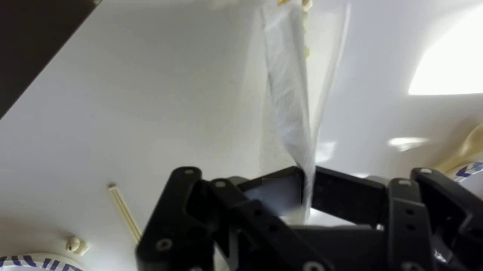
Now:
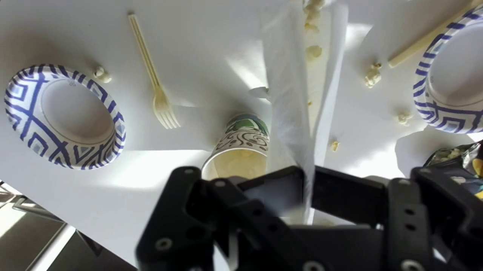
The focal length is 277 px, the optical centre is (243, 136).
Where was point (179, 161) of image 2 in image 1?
out of view
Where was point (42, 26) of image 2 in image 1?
[1, 206]
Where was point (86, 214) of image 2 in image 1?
out of view
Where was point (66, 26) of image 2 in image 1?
[32, 204]
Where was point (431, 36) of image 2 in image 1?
hidden
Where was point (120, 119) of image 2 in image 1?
out of view
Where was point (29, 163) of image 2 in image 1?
out of view
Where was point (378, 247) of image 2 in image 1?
on the gripper
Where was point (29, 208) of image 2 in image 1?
out of view
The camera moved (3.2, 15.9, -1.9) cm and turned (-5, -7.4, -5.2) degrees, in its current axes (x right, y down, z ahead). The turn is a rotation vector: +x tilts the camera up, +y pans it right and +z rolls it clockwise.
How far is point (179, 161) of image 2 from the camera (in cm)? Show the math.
In image 1: out of view, so can't triangulate
Depth ≈ 42.1 cm
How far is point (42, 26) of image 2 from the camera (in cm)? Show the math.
In image 1: (1, 206)
Lens distortion: small
Without the rotation = (1, 206) rotated by (5, 7.4, 5.2) degrees = (57, 157)
Parallax in y = 157 - 26 = 131 px
Pixels from centre = 157 - 136 = 21 px
Depth = (focal length × move down - pixels from centre × move ahead) / parallax = (277 × 15.9 - 21 × (-1.9)) / 131 = (4404.3 - (-39.9)) / 131 = 4444.2 / 131 = 33.9 cm
